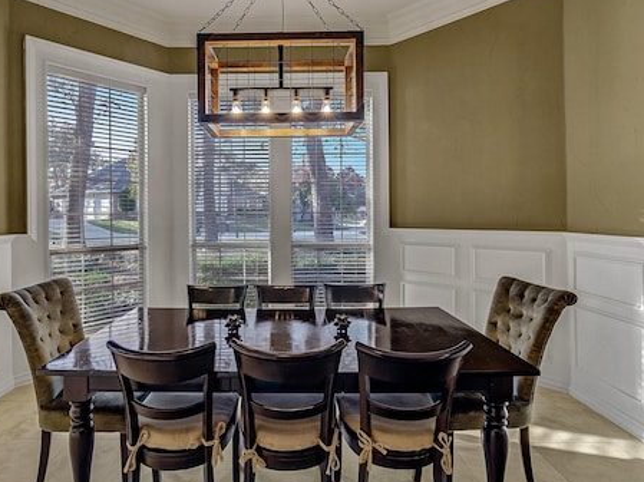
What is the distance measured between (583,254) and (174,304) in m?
3.41

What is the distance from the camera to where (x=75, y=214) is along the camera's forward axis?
12.3ft

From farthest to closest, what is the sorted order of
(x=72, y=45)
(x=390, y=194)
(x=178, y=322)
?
(x=390, y=194)
(x=72, y=45)
(x=178, y=322)

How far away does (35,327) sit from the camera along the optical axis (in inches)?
81.7

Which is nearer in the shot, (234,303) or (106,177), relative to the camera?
(234,303)

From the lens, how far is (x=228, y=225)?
177 inches

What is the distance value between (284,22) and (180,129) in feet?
4.67

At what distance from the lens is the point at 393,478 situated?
250 centimetres

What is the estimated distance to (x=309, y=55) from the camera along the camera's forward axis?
4.37 meters

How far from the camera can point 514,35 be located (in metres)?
3.79

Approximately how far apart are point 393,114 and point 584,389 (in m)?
2.68

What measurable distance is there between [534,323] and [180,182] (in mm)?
3280

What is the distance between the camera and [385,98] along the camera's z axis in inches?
176

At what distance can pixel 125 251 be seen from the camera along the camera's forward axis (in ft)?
13.5

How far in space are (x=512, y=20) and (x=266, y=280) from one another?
3049mm

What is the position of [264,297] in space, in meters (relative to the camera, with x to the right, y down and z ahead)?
(-0.38, 0.37, 3.08)

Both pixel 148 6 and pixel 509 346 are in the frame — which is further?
pixel 148 6

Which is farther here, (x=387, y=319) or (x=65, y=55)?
(x=65, y=55)

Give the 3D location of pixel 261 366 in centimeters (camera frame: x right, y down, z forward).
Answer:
(-22, 44, 169)

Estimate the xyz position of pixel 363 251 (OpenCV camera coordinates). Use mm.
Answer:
(384, 95, 4582)

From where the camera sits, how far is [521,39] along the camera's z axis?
3755mm

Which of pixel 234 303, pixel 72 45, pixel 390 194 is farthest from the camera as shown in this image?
pixel 390 194

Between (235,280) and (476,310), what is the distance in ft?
7.11
